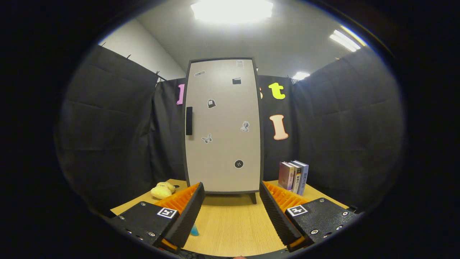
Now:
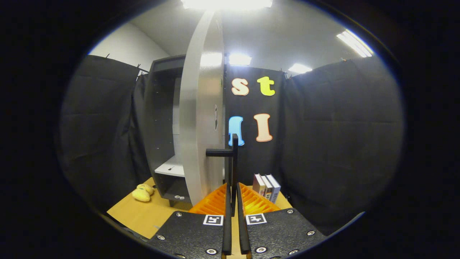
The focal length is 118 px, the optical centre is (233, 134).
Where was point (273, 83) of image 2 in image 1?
[282, 88]
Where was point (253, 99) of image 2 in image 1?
[268, 103]
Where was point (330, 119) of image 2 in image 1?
[332, 110]
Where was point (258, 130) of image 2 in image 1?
[275, 129]
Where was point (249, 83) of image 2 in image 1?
[263, 89]
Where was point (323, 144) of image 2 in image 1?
[330, 133]
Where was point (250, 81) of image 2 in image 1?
[263, 87]
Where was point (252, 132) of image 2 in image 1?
[270, 131]
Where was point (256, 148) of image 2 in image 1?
[275, 145]
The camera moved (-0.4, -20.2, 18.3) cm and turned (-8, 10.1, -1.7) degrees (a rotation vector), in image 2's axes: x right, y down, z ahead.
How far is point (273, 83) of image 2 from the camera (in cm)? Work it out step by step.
In image 1: (282, 88)
Lens distortion: too large to triangulate
Depth ~ 122.3 cm
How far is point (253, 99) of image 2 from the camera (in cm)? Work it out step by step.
In image 1: (268, 103)
Lens distortion: too large to triangulate
Depth ~ 122.5 cm
